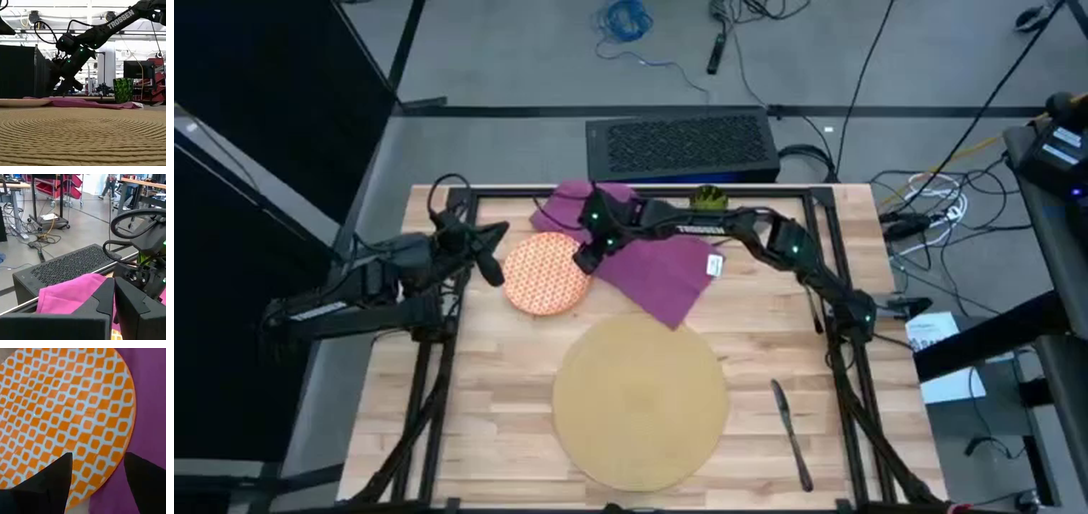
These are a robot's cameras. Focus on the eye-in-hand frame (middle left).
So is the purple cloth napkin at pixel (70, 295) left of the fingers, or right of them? left
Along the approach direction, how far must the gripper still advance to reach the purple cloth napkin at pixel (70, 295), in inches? 10.5
